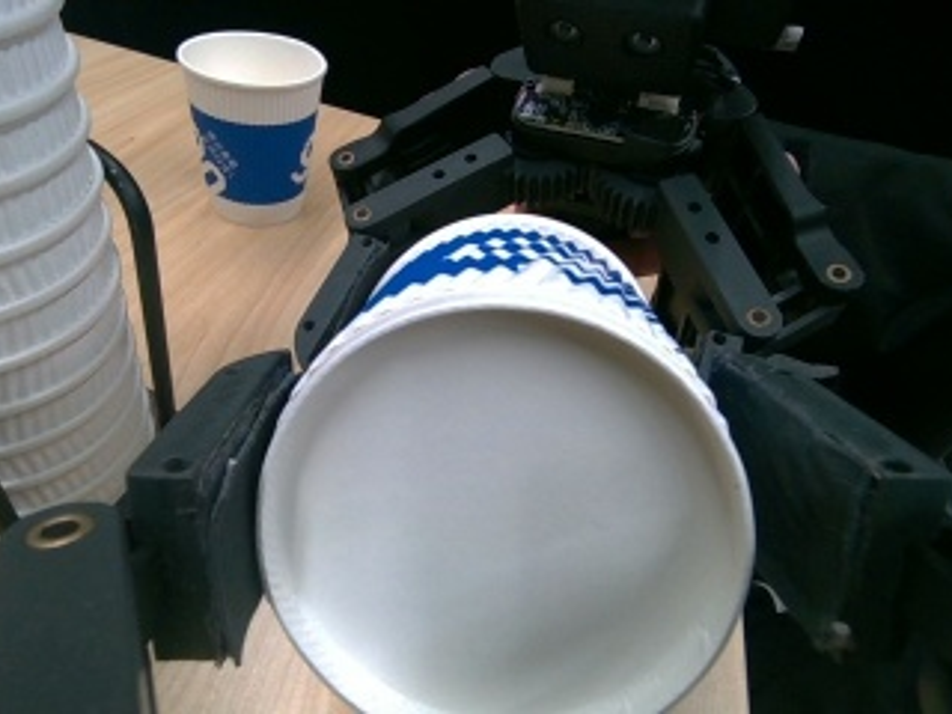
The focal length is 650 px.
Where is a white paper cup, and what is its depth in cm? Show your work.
Pixel: (507, 542)
Endpoints: (266, 462), (739, 462)
Apparent span = 739 - 266 = 473 px
Physical span ≈ 5.5 cm
Depth = focal length * physical span / apparent span = 650 * 5.5 / 473 = 7.6 cm
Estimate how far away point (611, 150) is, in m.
0.163
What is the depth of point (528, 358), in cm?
7.4
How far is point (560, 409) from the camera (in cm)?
7.5
